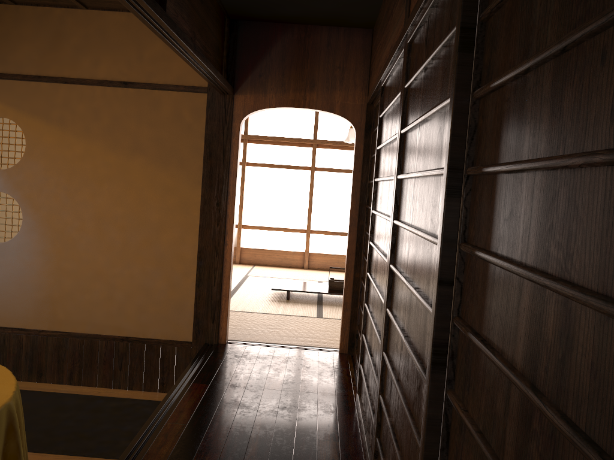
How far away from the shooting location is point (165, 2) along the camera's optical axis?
2.36m

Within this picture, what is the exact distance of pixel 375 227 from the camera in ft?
10.3

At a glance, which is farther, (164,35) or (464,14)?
(164,35)

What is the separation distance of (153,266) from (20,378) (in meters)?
1.45

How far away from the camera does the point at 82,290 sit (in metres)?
4.32

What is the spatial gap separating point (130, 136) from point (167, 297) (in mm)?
1333

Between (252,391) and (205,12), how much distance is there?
247cm

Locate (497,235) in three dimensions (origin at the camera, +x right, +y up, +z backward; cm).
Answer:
(41, -4, -113)

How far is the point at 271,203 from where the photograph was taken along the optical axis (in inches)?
495

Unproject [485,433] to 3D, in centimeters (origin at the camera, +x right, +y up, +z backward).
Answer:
(37, -46, -112)

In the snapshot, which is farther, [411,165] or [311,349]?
[311,349]

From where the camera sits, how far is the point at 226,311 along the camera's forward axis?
4295 millimetres

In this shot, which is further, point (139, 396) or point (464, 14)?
point (139, 396)

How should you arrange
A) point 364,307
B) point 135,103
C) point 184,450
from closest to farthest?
point 184,450, point 364,307, point 135,103

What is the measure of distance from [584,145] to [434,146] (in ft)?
2.82

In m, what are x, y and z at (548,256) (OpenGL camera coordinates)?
(0.40, -0.07, -0.88)

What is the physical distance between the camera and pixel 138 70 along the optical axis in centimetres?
421

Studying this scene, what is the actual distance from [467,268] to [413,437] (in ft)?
2.06

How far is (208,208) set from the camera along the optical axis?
13.9ft

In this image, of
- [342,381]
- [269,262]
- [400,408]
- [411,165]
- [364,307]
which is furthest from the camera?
[269,262]

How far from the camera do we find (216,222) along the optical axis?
4.25 metres

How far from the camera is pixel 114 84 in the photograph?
4.22m

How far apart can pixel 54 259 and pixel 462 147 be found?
3.87 m
